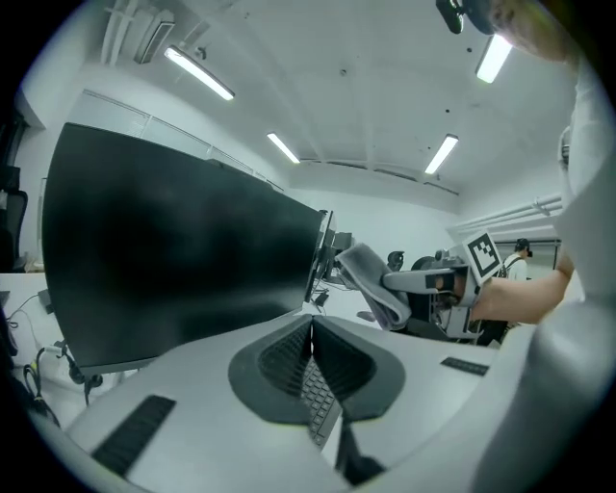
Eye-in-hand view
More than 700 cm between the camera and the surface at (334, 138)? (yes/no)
no

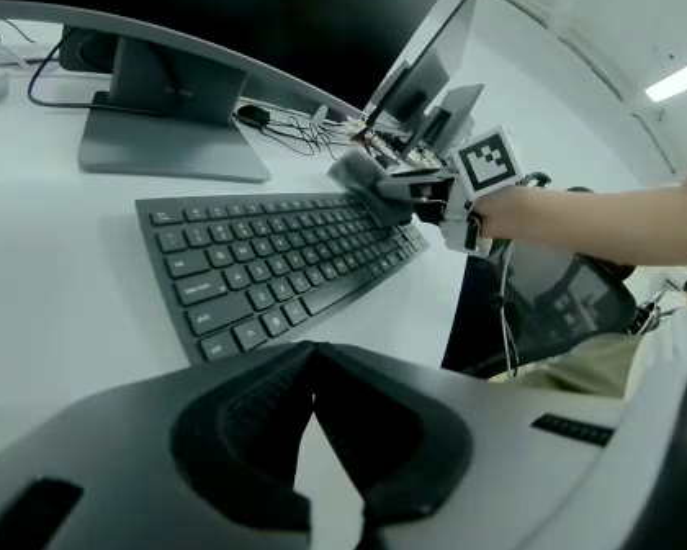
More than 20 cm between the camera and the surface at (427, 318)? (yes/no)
yes

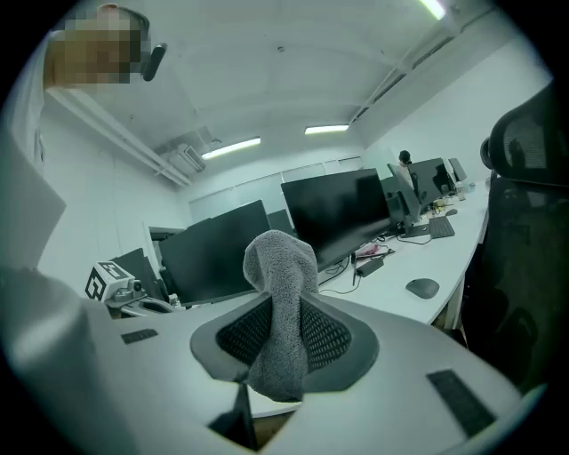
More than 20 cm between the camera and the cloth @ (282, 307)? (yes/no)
no

